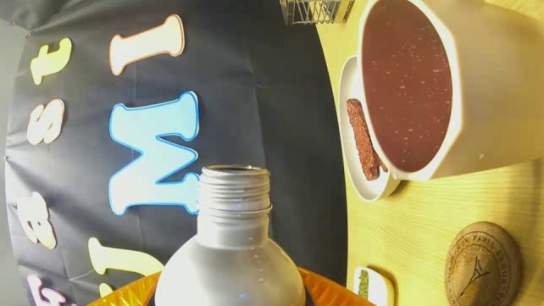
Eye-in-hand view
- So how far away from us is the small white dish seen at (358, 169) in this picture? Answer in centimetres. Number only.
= 40.4
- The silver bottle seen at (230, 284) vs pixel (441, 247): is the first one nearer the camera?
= yep
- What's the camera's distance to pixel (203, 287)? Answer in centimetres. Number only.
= 8.5
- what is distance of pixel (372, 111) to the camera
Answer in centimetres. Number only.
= 12.6
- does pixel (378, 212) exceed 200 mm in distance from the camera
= yep
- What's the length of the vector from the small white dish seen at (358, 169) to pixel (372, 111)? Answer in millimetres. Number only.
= 294
